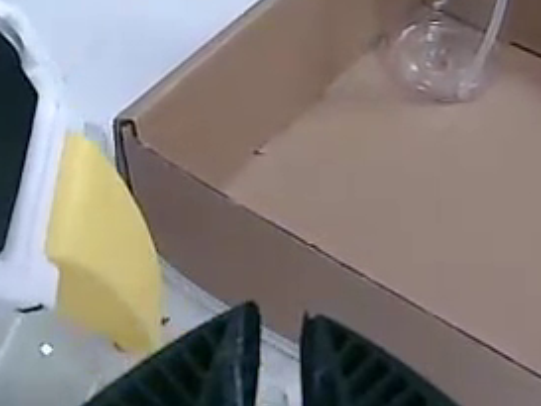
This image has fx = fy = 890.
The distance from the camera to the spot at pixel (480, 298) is 26.7 centimetres.
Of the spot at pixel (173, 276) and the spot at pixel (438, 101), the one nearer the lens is the spot at pixel (173, 276).
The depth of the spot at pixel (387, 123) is 32.1 centimetres.
